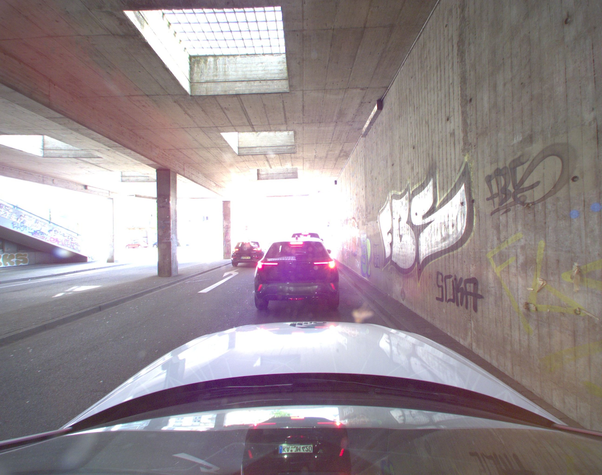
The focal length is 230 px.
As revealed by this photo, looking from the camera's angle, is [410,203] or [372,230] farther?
[372,230]

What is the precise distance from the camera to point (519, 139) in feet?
6.98

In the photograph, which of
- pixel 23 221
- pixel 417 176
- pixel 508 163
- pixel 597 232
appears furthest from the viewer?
pixel 23 221

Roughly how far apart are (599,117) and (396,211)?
3427 mm

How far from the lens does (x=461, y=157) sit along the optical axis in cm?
291

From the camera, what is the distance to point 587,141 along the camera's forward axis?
1.62m

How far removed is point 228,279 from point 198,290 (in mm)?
1612

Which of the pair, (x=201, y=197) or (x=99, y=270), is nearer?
(x=99, y=270)

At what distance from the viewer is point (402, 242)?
4722 millimetres

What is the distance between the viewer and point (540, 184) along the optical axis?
1.96 meters

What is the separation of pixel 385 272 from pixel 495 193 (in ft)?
11.8

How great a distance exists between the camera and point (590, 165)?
5.26 feet

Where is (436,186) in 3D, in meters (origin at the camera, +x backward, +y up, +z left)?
(-3.44, 0.75, -2.00)

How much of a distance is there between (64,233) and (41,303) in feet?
40.1

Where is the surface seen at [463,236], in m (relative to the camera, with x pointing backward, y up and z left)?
(-2.89, -0.01, -2.03)

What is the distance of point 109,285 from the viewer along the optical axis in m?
7.57

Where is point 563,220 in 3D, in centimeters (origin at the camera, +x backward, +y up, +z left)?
(-177, 12, -204)

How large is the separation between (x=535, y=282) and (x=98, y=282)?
11529 millimetres

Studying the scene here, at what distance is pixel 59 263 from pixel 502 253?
2241 centimetres

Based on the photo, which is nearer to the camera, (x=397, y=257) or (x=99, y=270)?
(x=397, y=257)

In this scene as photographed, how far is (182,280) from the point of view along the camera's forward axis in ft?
26.3

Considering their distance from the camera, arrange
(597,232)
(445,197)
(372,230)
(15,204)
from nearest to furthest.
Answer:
(597,232) → (445,197) → (372,230) → (15,204)

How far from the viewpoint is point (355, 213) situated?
8.96 meters
